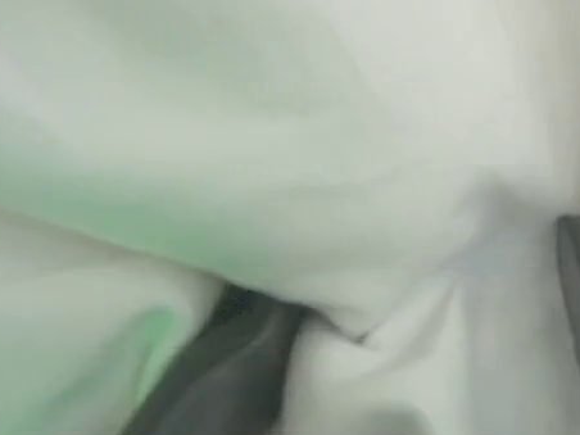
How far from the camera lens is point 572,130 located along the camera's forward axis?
0.099m

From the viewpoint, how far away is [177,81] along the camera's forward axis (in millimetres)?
85

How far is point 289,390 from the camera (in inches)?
3.52

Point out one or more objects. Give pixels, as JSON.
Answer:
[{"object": "white garment", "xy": [231, 10]}]

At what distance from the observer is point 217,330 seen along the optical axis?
8.6cm

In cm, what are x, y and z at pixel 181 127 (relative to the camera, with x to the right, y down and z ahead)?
(-1.3, -1.2, 8.4)

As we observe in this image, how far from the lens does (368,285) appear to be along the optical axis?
0.089 m

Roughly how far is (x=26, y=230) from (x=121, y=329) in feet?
0.057

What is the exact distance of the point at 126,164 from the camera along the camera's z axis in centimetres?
8.2

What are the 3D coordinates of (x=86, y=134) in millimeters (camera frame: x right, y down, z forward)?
(-24, -10, 81)

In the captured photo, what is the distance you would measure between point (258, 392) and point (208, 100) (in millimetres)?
38

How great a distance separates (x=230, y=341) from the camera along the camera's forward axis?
83 mm

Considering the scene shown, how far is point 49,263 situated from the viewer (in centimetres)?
8.8
